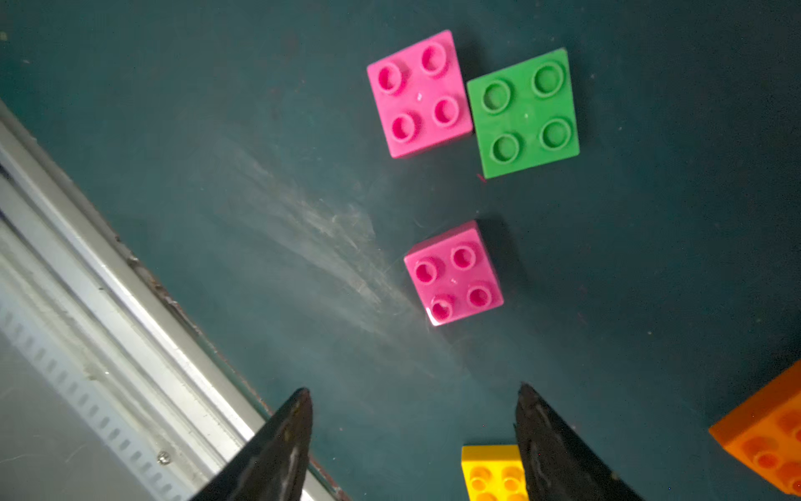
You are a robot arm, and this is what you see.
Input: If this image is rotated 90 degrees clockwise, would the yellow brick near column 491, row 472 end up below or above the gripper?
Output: below
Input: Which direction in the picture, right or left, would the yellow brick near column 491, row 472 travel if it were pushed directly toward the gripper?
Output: left
